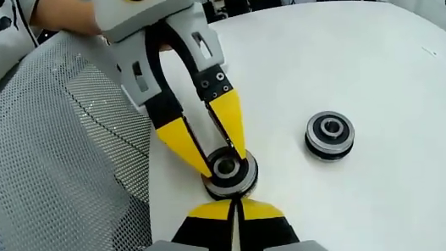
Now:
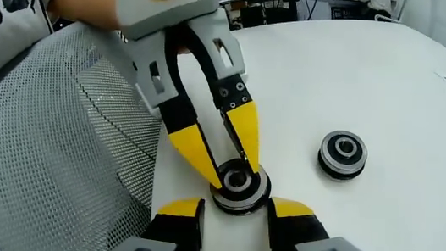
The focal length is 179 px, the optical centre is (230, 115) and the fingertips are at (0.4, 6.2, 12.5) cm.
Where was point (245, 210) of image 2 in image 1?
[235, 195]
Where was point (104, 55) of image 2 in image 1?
[90, 61]
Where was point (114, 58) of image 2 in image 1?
[100, 63]
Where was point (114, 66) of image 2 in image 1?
[101, 70]
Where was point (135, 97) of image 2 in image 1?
[125, 98]
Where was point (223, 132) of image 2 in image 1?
[209, 122]
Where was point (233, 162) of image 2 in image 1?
[221, 150]
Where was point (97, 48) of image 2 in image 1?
[83, 55]
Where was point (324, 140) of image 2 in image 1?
[310, 121]
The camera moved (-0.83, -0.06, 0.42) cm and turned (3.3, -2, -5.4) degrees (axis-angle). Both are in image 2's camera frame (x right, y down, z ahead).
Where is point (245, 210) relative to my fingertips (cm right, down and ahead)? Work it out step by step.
In image 1: (235, 195)
Lens distortion: too large to triangulate
Estimated depth: about 10.9 cm
Right of the camera: about 1.0 cm
Down from the camera: about 6.4 cm
Offset = (right, down, depth) - fingertips = (1.0, 6.4, 10.9) - (0.4, 6.2, 12.5) = (0.6, 0.2, -1.6) cm
Between the fingers? yes
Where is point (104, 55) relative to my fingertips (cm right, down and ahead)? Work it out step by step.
In image 1: (90, 61)
Lens distortion: too large to triangulate
Estimated depth: about 20.9 cm
Right of the camera: about -18.9 cm
Down from the camera: about -8.9 cm
Offset = (right, down, depth) - fingertips = (-18.9, -8.9, 20.9) - (0.4, 6.2, 12.5) = (-19.3, -15.1, 8.4) cm
Between the fingers? no
